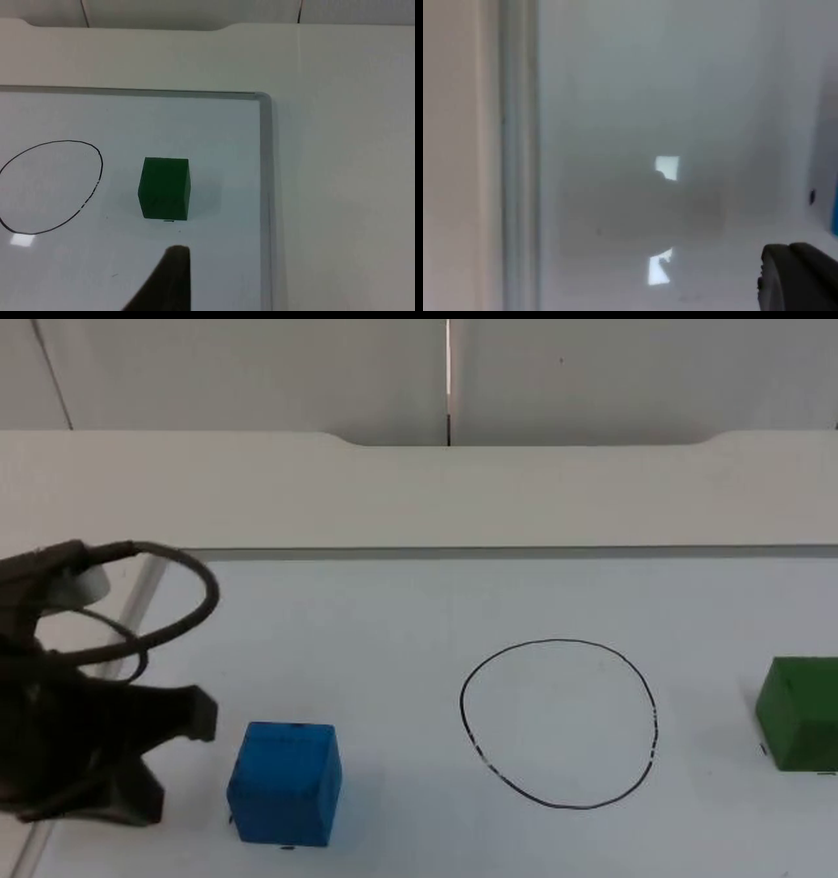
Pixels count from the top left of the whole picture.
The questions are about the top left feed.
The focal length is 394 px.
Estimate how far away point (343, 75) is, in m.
0.598
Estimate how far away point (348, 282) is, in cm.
38.4
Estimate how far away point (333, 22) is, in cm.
70.9
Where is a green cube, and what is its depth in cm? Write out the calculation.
Position in the image: (164, 188)
Edge pixels: (162, 220), (165, 158)
Size in the image = √((165 − 162)² + (220 − 158)²) = 62 px
Actual size ≈ 6.8 cm
Depth = focal length × actual size / size in the image = 394 × 6.8 / 62 = 43.2 cm
